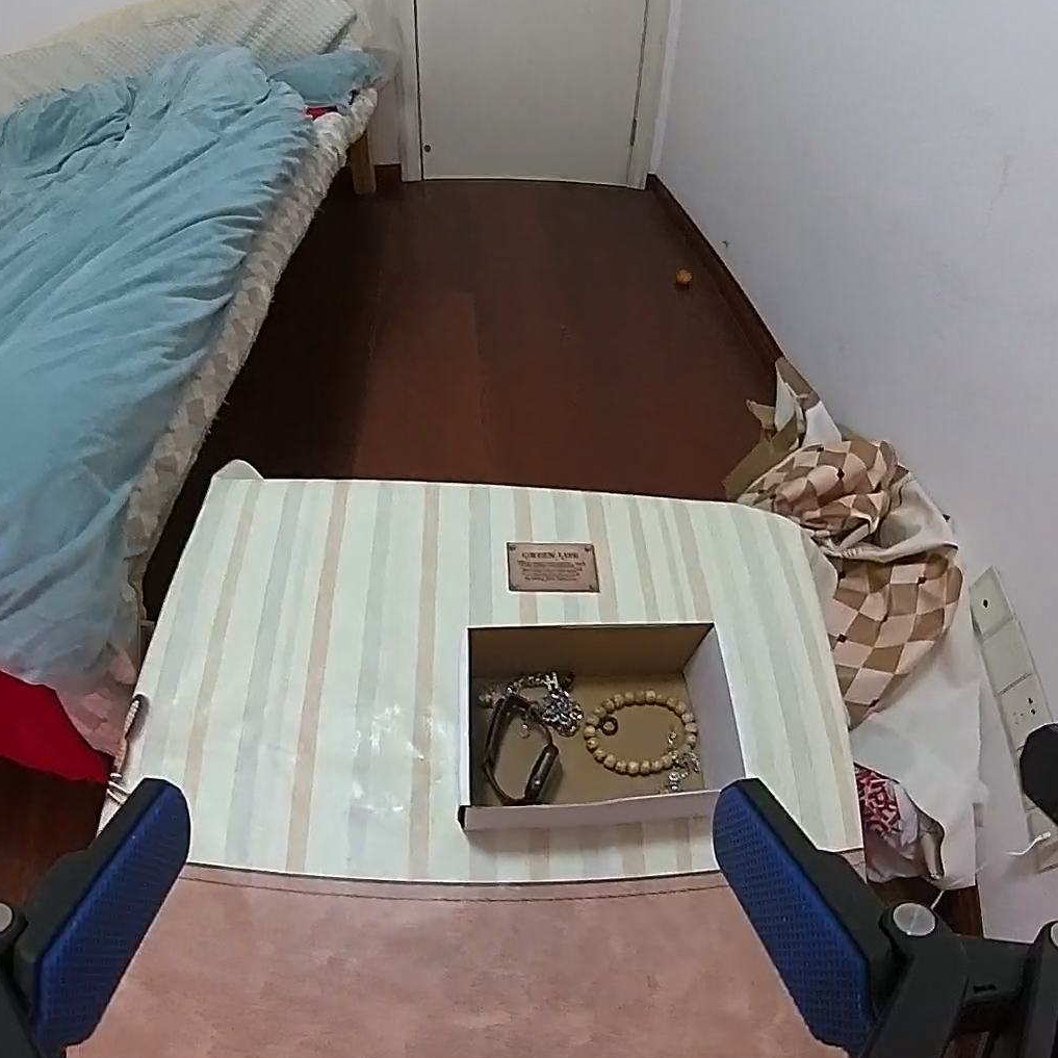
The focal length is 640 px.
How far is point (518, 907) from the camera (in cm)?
38.4
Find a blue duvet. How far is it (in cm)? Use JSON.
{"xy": [29, 287], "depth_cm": 62.0}
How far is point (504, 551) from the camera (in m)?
0.540
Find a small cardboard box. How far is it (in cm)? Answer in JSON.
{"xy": [613, 659], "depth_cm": 45.2}
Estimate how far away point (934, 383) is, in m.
0.792
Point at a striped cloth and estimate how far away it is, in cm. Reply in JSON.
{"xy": [301, 681], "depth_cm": 47.7}
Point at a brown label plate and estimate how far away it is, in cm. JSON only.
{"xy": [533, 564], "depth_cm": 53.4}
